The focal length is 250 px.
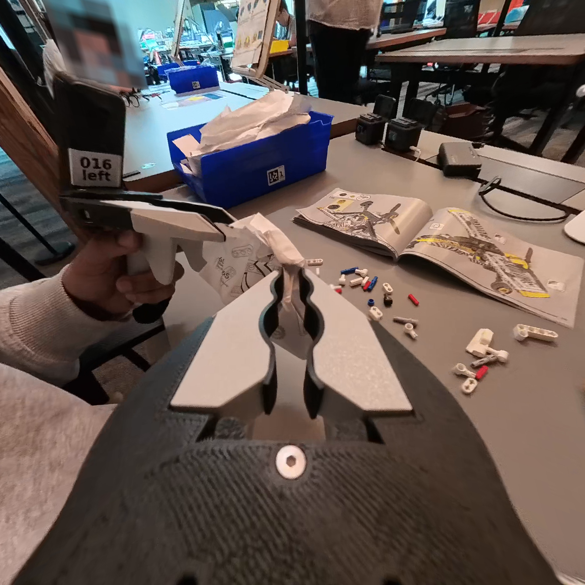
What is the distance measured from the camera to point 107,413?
0.710ft

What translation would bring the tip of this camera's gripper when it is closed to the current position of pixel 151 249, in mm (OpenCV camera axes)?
(-108, -18, 35)

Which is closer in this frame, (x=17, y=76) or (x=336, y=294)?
(x=336, y=294)

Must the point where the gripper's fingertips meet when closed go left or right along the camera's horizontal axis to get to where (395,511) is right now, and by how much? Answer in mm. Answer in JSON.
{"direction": "right", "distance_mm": 18}

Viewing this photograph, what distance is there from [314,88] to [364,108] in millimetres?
4243

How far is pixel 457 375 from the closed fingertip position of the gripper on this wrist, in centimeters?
19.0

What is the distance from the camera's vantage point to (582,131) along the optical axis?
4.357 feet

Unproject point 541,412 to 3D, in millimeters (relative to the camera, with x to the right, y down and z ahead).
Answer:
(202, 97, 199)

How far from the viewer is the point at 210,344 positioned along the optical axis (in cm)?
8.2

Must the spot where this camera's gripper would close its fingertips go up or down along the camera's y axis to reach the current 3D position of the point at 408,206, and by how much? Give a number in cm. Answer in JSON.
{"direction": "up", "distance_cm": 11.8}

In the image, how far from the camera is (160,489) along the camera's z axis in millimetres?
46

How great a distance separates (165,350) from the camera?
904 mm

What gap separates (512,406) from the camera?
0.669 ft

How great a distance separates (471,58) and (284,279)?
201.4 centimetres

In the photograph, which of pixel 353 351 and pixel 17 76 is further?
pixel 17 76

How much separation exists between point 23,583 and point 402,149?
0.725 m

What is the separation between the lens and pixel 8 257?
1.480 feet

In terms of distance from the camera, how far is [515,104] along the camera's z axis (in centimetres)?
137.5

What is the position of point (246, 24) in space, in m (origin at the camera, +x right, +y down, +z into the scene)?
(-0.177, -1.033, 0.945)

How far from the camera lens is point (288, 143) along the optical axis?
46.0 centimetres

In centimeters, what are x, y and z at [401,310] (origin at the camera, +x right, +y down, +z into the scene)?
(12.4, 2.1, 28.0)

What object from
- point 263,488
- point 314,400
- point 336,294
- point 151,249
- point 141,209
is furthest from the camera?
point 151,249

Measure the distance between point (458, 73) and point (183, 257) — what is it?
6.662 ft

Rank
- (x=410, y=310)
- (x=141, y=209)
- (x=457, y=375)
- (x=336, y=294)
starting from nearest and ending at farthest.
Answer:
(x=336, y=294) → (x=141, y=209) → (x=457, y=375) → (x=410, y=310)

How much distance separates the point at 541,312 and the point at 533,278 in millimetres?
53

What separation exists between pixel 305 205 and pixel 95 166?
318mm

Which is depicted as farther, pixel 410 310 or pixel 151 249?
pixel 410 310
